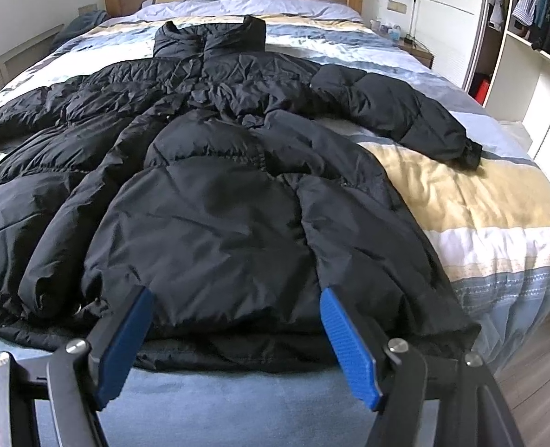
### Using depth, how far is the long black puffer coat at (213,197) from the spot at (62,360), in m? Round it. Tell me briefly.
Close to 0.16 meters.

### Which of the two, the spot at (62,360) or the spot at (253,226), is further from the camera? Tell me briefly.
The spot at (253,226) is deeper.

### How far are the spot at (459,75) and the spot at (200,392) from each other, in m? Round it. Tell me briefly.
Roughly 1.99 meters in a straight line.

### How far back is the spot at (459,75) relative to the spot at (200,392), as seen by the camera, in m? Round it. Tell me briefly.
1.19 meters farther.

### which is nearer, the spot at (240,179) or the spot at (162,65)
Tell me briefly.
The spot at (240,179) is closer to the camera.

